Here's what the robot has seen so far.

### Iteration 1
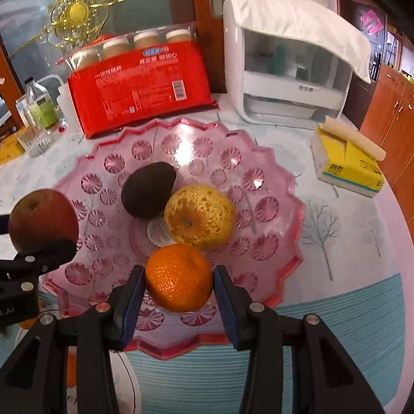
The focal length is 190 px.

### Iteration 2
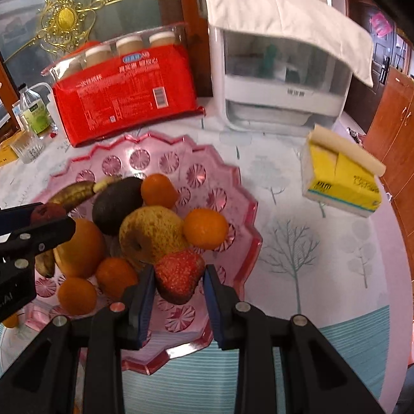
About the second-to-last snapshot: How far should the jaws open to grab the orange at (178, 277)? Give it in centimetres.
3.8

